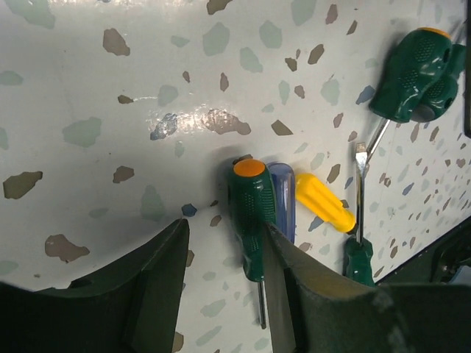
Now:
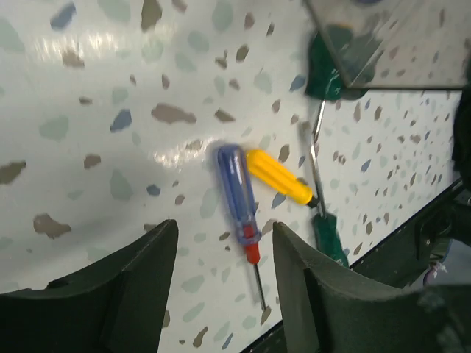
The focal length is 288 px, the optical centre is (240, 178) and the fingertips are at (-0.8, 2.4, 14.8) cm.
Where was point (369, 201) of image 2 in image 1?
[401, 225]
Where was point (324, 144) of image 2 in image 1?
[374, 165]
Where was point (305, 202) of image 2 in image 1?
[345, 230]
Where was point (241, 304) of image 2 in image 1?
[254, 327]
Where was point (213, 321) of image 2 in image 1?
[227, 344]
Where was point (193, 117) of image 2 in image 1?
[247, 127]
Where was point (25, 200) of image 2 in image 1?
[37, 218]
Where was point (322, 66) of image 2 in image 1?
[402, 80]
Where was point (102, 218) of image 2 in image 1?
[127, 239]
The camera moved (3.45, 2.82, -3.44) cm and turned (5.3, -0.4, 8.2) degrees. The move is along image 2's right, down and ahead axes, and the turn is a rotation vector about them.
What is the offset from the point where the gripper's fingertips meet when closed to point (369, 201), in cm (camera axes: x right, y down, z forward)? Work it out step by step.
Same point in image 1: (401, 225)
Lens distortion: small
Corrected for the turn = (401, 225) rotated by (-5.3, 0.4, -8.2) degrees = (413, 229)
Disparity in x = 413 − 369 = 44 px
Pixels from centre = 413 − 240 = 173 px
Depth = (focal length × move right − pixels from centre × move ahead) / disparity = (288 × 3.45 − 173 × (-3.44)) / 44 = (993.6 − (-595.12)) / 44 = 1588.72 / 44 = 36.1 cm
Right of the camera ≈ 16.4 cm
Down from the camera ≈ 2.8 cm
Offset = (right, down, depth) − fingertips = (16.4, 2.8, 36.1) − (-0.8, 2.4, 14.8) = (17.2, 0.4, 21.3) cm
Between the fingers? no
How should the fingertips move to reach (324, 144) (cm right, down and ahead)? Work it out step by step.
Same point in image 1: (374, 165)
Lens distortion: small
Corrected for the turn = (374, 165) rotated by (-5.3, 0.4, -8.2) degrees = (375, 172)
Disparity in x = 375 − 324 = 51 px
Pixels from centre = 375 − 240 = 135 px
Depth = (focal length × move right − pixels from centre × move ahead) / disparity = (288 × 3.45 − 135 × (-3.44)) / 51 = (993.6 − (-464.4)) / 51 = 1458 / 51 = 28.6 cm
Right of the camera = (x − centre x) × depth / focal length = (324 − 240) × 28.6 / 288 = 8.3 cm
Down from the camera = (y − centre y) × depth / focal length = (144 − 178) × 28.6 / 288 = -3.4 cm
Offset = (right, down, depth) − fingertips = (8.3, -3.4, 28.6) − (-0.8, 2.4, 14.8) = (9.1, -5.8, 13.8) cm
Between the fingers? no
